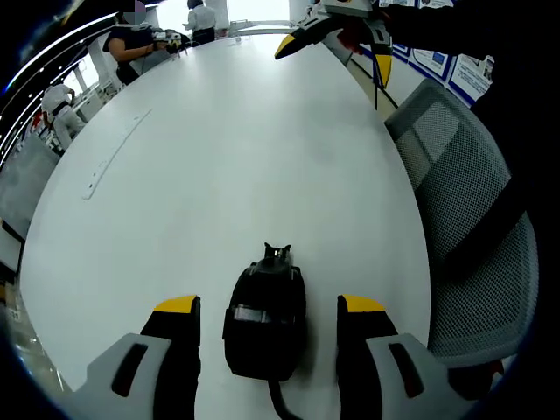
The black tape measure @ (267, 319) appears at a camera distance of 0.08 m.
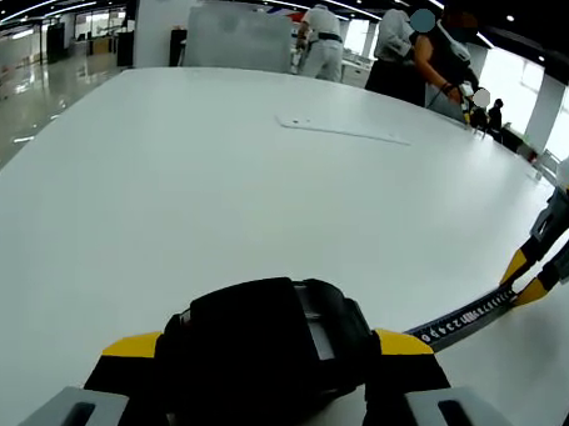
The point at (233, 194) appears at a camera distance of 0.27 m.
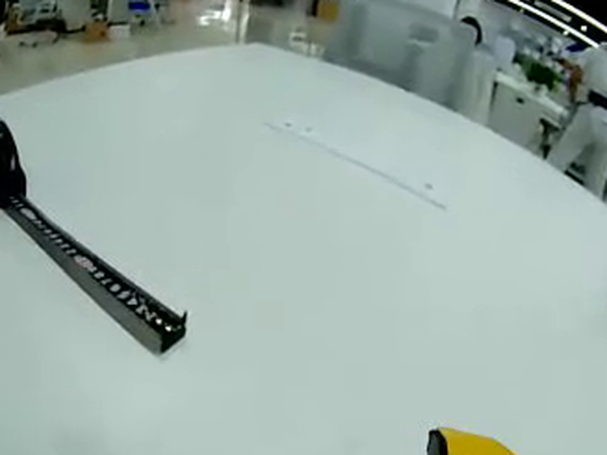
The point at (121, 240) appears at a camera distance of 0.32 m.
